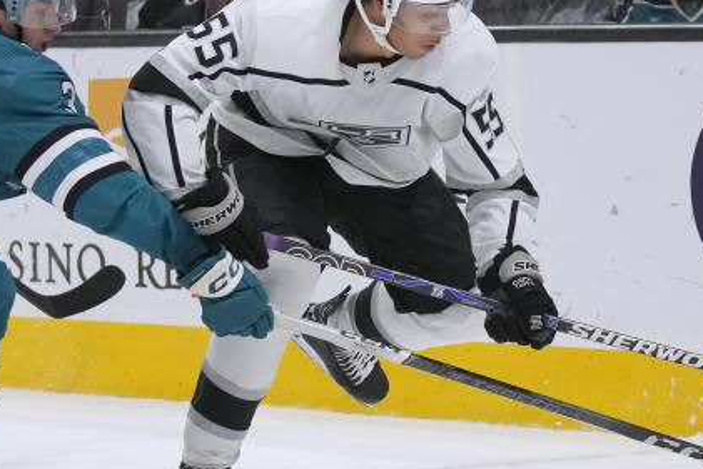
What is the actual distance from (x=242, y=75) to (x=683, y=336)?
2.19 m

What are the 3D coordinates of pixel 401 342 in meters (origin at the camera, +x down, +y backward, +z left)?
(0.21, -8.65, -0.09)

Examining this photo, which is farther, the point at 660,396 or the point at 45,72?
the point at 660,396

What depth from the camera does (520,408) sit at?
10074 millimetres

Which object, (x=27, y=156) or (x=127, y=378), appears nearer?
(x=27, y=156)

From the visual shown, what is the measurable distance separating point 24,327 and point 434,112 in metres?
4.05

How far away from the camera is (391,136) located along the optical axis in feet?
25.5

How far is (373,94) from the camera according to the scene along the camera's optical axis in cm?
761

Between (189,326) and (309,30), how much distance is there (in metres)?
3.57

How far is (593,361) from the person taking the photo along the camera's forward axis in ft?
32.3

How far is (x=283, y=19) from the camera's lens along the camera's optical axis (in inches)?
297

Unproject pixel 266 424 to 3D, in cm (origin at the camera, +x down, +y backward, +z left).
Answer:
(43, -1030, 19)

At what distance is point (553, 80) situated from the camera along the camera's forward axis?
394 inches

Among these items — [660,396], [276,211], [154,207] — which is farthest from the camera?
[660,396]

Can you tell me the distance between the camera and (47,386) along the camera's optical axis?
1156cm

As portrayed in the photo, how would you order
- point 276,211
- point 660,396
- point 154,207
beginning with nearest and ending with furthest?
1. point 154,207
2. point 276,211
3. point 660,396

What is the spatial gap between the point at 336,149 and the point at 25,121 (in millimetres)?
1464

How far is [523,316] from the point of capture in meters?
7.57

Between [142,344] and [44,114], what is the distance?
4597mm

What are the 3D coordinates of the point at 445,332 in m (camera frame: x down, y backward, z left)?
(0.18, -8.57, -0.17)

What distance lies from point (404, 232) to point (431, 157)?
0.14 meters

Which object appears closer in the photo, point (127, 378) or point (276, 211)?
point (276, 211)

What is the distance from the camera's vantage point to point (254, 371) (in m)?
7.48
